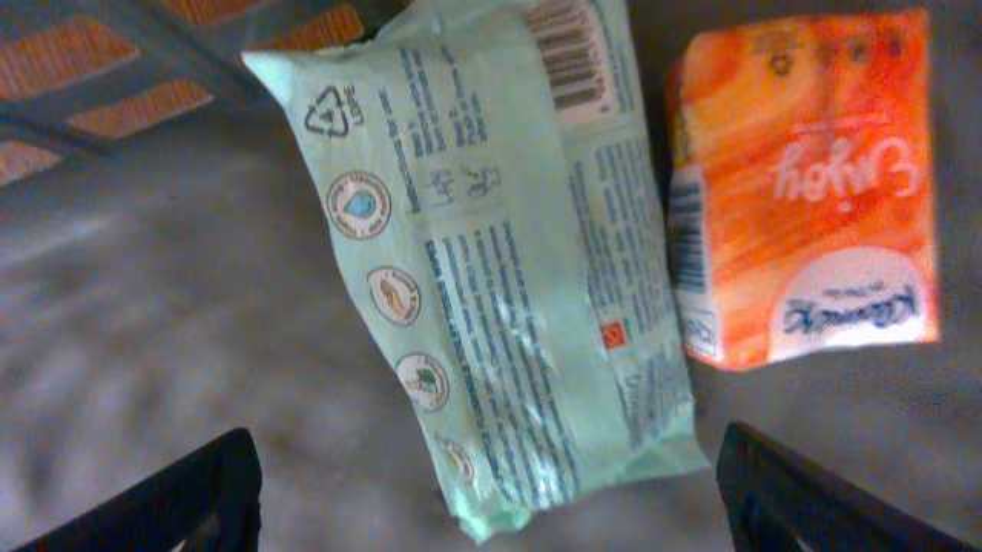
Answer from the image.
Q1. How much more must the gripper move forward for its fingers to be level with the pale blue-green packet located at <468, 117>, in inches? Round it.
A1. 1 in

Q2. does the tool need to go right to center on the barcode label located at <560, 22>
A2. yep

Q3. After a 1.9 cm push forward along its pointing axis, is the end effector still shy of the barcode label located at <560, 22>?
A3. yep

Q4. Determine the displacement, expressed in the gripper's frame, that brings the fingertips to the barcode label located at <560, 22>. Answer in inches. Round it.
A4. right by 1 in, up by 3 in and forward by 1 in

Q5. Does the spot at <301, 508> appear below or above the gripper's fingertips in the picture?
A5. below

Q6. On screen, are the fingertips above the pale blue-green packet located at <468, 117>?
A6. nope

